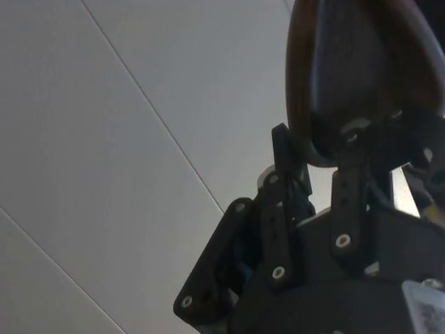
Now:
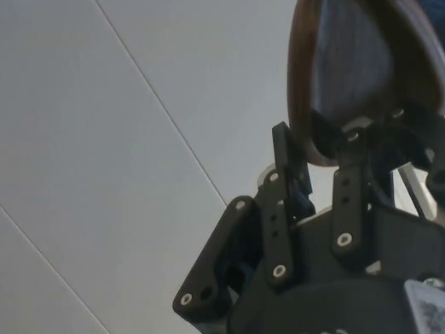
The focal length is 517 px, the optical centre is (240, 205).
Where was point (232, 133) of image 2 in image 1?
[178, 64]
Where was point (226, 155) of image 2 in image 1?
[172, 87]
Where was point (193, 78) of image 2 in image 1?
[135, 4]
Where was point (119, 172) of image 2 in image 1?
[62, 106]
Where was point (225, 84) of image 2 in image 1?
[169, 11]
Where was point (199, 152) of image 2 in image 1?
[144, 84]
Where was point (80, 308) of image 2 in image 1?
[30, 246]
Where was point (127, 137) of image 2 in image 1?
[68, 69]
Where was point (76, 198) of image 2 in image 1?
[18, 133]
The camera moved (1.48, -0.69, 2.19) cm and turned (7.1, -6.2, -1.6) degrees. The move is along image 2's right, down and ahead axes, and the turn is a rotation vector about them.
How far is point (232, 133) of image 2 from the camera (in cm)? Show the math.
In image 1: (178, 64)
Lens distortion: small
Without the rotation = (178, 64) rotated by (-7.1, 6.2, 1.6) degrees = (238, 131)
Shift in x = 238 − 232 = 6 px, too small to triangulate
Estimated depth ≈ 127.9 cm
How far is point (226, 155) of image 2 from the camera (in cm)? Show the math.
In image 1: (172, 87)
Lens distortion: small
Without the rotation = (172, 87) rotated by (-7.1, 6.2, 1.6) degrees = (232, 153)
Shift in x = 232 − 226 = 6 px, too small to triangulate
Estimated depth ≈ 129.4 cm
